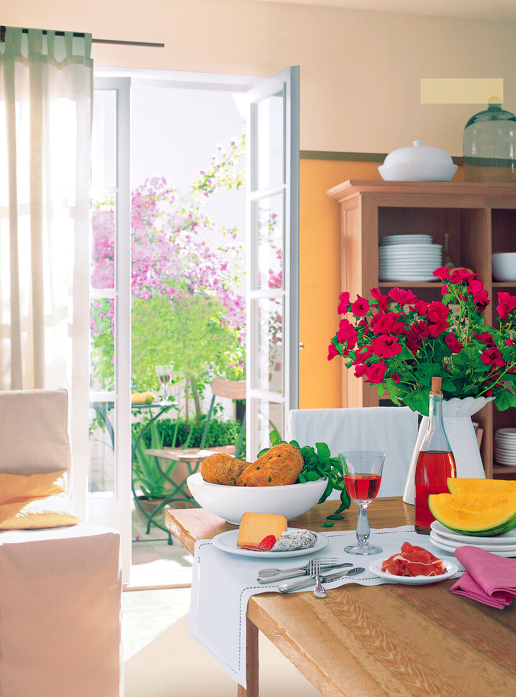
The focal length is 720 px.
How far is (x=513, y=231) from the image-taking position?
3756 millimetres

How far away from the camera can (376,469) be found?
1.25m

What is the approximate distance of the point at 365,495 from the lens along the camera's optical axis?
1240mm

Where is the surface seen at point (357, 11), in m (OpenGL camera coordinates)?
(0.50, 1.71, -3.62)

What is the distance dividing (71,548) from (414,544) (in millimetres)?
1127

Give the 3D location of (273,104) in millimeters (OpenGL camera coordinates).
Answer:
(73, 1149, -3375)

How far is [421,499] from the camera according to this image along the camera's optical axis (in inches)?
53.4

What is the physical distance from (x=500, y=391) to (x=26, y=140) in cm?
242

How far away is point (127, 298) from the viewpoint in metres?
3.41

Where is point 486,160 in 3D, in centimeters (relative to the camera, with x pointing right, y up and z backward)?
(114, 93, -356)

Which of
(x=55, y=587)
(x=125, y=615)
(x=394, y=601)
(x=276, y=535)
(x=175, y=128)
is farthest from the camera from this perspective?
(x=175, y=128)

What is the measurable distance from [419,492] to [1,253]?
2.34m

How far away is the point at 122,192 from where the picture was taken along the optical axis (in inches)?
133

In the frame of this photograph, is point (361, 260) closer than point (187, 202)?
Yes

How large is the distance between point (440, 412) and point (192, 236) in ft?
16.0

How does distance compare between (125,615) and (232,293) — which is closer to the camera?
(125,615)

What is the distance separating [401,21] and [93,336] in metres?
2.24

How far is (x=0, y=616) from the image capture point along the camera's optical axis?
1987 millimetres

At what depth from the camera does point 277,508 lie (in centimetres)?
132

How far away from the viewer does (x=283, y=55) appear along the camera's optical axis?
3.54 meters

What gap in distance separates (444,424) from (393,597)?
1.63 feet

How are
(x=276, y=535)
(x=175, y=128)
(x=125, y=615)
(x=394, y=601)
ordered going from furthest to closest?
(x=175, y=128), (x=125, y=615), (x=276, y=535), (x=394, y=601)

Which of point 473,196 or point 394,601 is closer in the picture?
point 394,601
